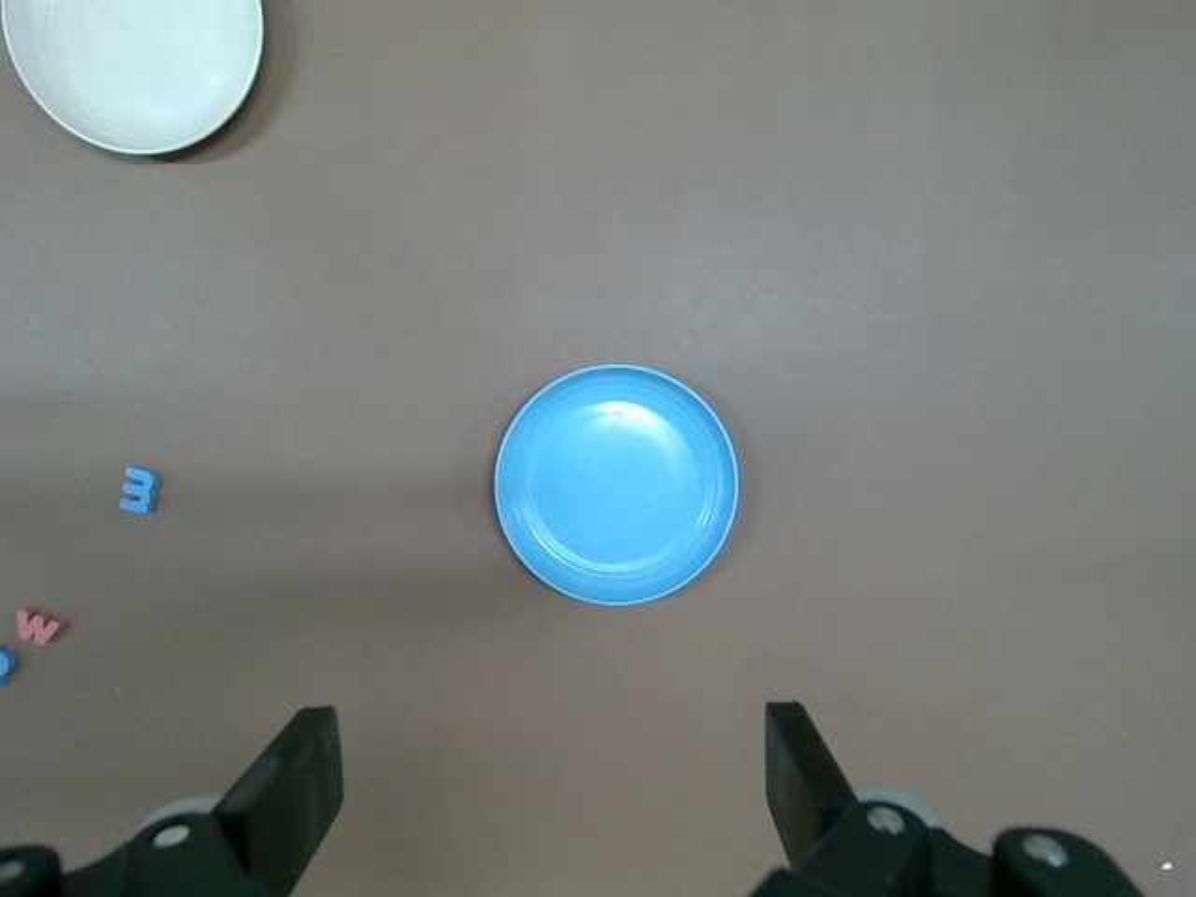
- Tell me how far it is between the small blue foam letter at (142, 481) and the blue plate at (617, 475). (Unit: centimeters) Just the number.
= 39.8
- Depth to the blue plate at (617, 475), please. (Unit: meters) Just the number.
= 0.601
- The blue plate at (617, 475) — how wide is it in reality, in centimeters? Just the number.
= 19.5
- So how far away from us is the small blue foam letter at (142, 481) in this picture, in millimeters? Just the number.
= 602
